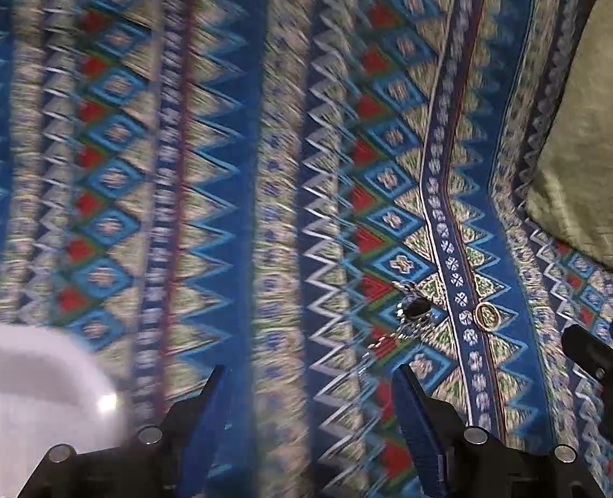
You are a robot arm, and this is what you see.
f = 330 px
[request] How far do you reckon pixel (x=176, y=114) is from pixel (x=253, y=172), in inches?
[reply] 3
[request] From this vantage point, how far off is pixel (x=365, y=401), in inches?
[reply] 7
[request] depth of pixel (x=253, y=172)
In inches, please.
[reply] 9
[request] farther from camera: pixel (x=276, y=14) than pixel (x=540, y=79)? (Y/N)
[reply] N
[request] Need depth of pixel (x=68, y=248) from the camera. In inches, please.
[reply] 8
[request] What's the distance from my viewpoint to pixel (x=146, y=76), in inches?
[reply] 8
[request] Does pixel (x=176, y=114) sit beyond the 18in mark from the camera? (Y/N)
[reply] N
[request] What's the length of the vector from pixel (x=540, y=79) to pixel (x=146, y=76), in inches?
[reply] 13
